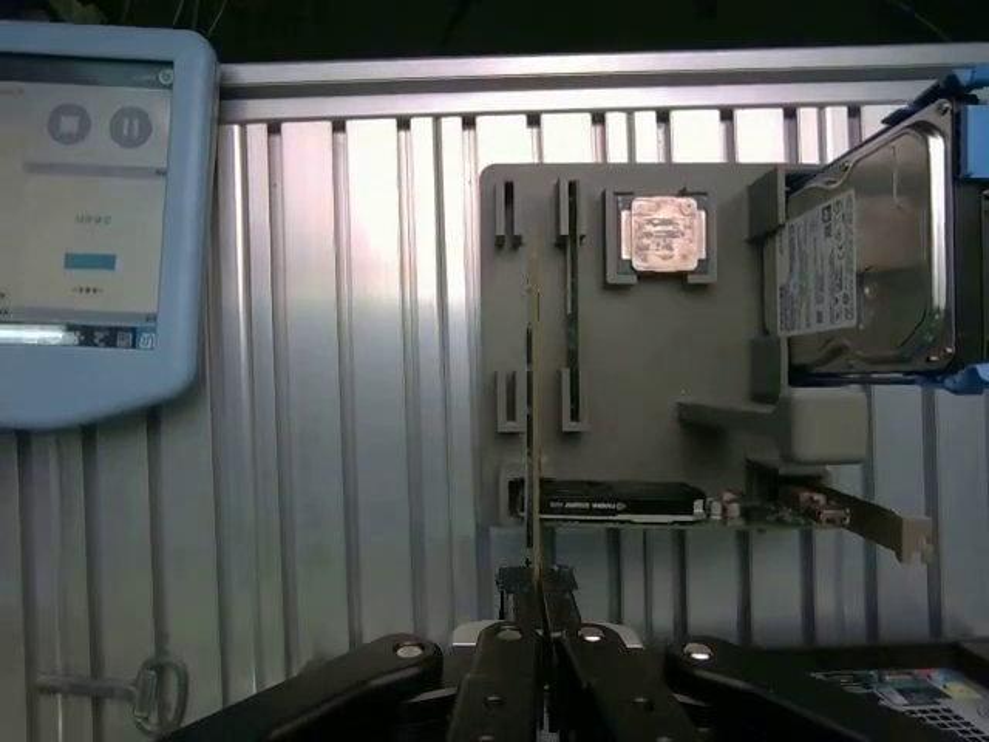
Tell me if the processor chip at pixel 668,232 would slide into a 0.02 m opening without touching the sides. No.
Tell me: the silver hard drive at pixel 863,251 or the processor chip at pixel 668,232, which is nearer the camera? The silver hard drive.
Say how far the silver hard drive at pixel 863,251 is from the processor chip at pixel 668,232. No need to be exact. Approx. 4 in.
